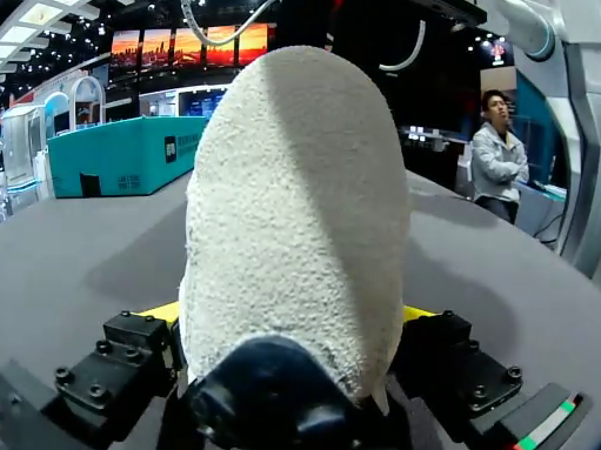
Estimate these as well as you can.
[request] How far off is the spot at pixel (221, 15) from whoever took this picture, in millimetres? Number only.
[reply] 3395
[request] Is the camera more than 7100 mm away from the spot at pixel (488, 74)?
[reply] no
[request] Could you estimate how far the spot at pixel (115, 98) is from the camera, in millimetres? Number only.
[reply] 3628
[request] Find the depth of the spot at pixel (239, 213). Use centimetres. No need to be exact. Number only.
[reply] 6
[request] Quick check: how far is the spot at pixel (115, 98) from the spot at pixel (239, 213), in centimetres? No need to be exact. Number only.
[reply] 586
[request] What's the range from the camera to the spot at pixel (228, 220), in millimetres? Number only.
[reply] 60
